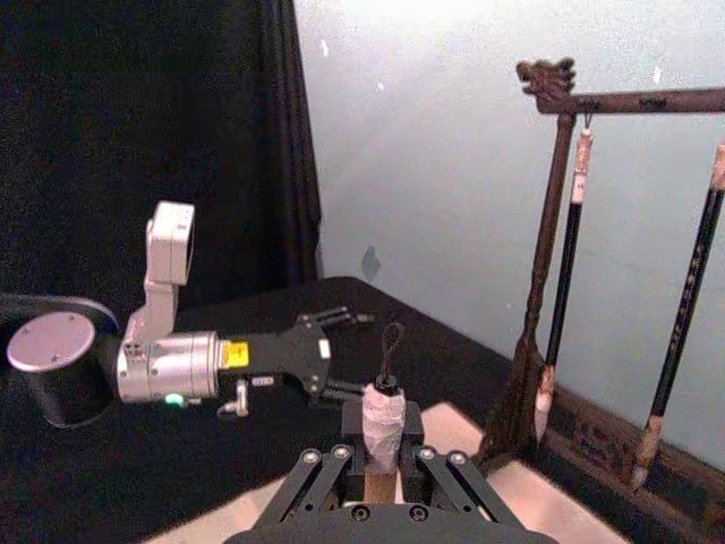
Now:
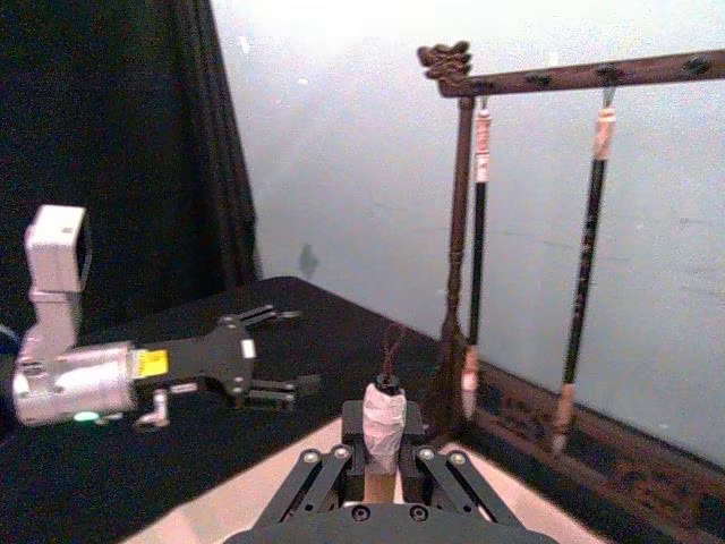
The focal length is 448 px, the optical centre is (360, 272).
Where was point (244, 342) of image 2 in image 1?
[320, 342]
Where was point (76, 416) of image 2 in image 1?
[165, 398]
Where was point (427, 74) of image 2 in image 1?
[525, 89]
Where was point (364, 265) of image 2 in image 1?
[429, 273]
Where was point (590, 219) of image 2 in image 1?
[700, 249]
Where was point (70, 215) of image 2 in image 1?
[184, 213]
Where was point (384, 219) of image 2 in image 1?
[454, 228]
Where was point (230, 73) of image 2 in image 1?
[308, 75]
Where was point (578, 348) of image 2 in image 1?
[672, 381]
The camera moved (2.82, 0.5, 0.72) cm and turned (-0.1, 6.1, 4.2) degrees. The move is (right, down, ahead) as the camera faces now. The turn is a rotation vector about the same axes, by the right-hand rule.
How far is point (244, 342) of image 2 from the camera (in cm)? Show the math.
Match in image 1: (320, 342)
Lens distortion: small
With the camera's turn undone = (320, 342) rotated by (0.1, -6.1, -4.2) degrees = (277, 347)
Disparity in x = 277 − 244 = 33 px
Pixels from centre = 277 − 360 = -83 px
Depth = (focal length × move right − pixels from centre × move ahead) / disparity = (448 × 2.82 − (-83) × 0.72) / 33 = (1263.36 − (-59.76)) / 33 = 1323.12 / 33 = 40.1 cm
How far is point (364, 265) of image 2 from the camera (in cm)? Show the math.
Match in image 1: (429, 273)
Lens distortion: small
With the camera's turn undone = (429, 273) rotated by (0.1, -6.1, -4.2) degrees = (381, 269)
Disparity in x = 381 − 364 = 17 px
Pixels from centre = 381 − 360 = 21 px
Depth = (focal length × move right − pixels from centre × move ahead) / disparity = (448 × 2.82 − 21 × 0.72) / 17 = (1263.36 − 15.12) / 17 = 1248.24 / 17 = 73.4 cm
